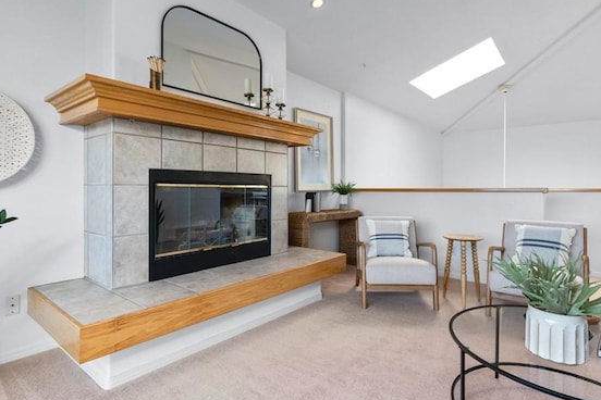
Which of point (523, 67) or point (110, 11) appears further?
point (523, 67)

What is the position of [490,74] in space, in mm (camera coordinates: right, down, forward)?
(2682, -1773, 4602)

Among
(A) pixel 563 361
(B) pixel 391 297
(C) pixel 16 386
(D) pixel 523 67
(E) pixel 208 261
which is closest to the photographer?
(A) pixel 563 361

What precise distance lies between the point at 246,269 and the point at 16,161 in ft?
5.45

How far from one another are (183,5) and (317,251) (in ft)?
7.88

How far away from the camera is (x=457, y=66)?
4.70m

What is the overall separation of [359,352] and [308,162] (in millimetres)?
2625

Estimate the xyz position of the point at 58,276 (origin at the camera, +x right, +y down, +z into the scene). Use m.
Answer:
(-1.65, 0.52, 2.38)

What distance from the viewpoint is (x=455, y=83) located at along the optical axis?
196 inches

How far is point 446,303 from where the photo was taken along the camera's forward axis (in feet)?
10.5

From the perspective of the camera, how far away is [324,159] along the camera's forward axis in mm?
4620

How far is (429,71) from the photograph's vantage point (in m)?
4.33

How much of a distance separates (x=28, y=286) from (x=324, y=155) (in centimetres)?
336

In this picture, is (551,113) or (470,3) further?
(551,113)

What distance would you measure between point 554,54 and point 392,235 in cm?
323

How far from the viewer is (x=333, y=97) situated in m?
4.83

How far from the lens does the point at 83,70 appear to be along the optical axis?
247 centimetres

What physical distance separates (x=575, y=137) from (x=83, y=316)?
26.2 ft

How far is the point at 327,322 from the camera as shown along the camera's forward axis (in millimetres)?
2784

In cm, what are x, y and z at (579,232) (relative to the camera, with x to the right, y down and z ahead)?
(239, 27, 280)

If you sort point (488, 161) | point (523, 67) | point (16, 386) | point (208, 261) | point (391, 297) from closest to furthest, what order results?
point (16, 386) < point (208, 261) < point (391, 297) < point (523, 67) < point (488, 161)

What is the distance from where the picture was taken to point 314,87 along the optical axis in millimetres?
4514

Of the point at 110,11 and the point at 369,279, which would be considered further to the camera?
the point at 369,279
